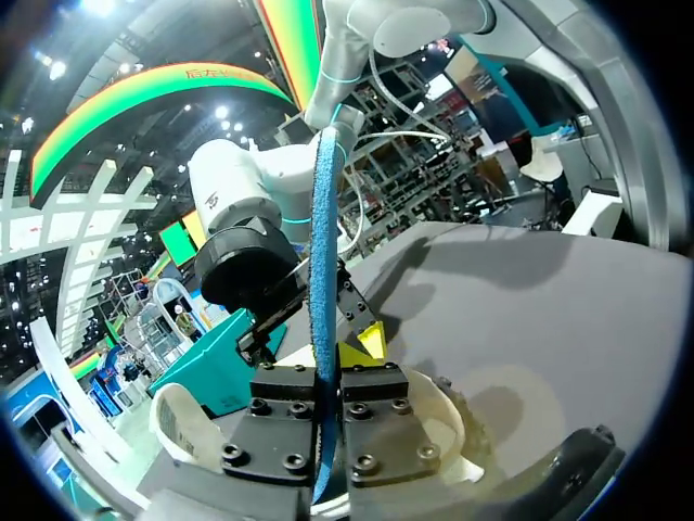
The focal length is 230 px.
the depth at the point at (x=177, y=119) in metres? Tell me briefly.
3.47m.
How far do you reckon the point at (x=285, y=385) is from the point at (x=354, y=84) in metres? Tell me briefly.
roughly 0.54m
distance camera the point at (x=153, y=204)
I need it in metres. Tell me briefly.
4.87m, roughly.
What is the range offset of the point at (x=492, y=173) behind the point at (x=354, y=84) in metres? Tell me briefly.
The point at (x=492, y=173) sits 2.13m further back.
